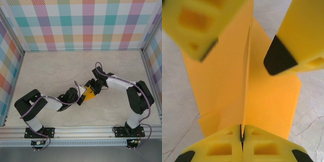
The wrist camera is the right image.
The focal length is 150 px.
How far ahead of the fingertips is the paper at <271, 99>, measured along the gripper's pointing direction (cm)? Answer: 5
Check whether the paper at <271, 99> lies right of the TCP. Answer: Yes.
